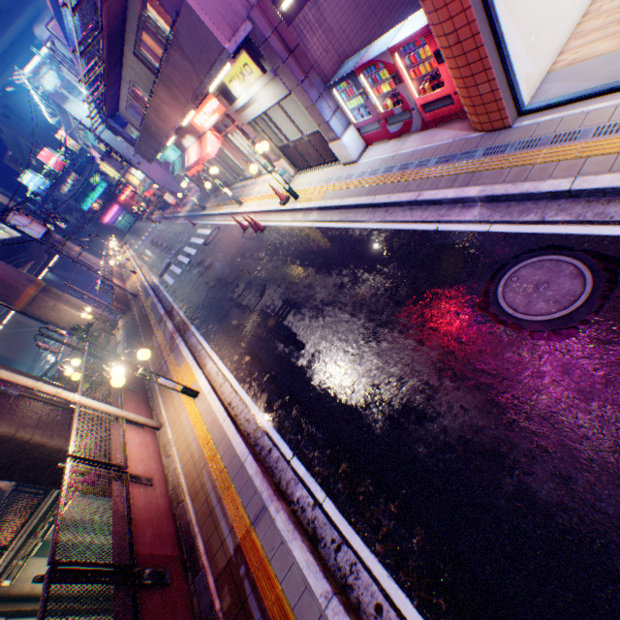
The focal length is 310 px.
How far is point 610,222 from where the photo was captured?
4.05 metres

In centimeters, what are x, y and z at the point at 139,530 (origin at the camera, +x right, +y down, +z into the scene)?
(-308, 397, 559)

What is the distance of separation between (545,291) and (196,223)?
23.2 metres

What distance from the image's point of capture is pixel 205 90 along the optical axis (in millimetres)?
9320

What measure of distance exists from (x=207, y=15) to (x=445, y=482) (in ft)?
32.8

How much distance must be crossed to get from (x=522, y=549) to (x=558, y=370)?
191cm

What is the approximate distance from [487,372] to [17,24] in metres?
64.1

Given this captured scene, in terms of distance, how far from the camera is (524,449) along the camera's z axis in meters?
3.43

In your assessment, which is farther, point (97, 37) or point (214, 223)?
point (214, 223)

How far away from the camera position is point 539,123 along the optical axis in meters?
5.49

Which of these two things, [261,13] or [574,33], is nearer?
[574,33]

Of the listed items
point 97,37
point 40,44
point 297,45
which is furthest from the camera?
point 40,44

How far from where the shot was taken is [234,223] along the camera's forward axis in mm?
16078

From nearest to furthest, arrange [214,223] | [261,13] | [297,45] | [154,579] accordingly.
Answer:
[154,579], [261,13], [297,45], [214,223]

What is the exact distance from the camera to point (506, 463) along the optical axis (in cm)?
347

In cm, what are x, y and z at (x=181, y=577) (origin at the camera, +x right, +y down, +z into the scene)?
(-217, 453, 525)

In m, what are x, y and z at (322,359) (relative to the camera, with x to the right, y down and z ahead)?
(0.25, 1.02, 6.33)

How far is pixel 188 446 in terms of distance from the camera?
7566 mm

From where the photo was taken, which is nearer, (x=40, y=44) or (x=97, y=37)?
(x=97, y=37)

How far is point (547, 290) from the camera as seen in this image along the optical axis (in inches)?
163

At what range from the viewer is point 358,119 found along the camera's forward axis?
358 inches

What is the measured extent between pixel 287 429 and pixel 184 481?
2.97 metres

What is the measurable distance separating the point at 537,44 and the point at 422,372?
6.45m
